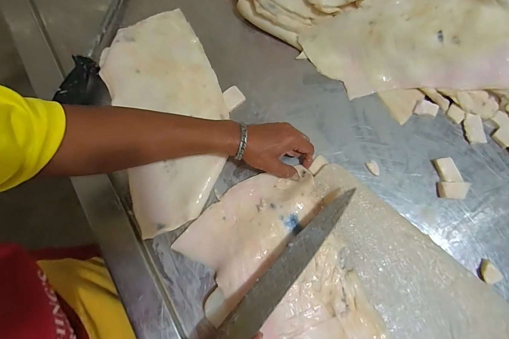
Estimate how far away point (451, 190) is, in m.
0.456
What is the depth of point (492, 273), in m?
0.420
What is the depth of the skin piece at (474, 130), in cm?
50.4
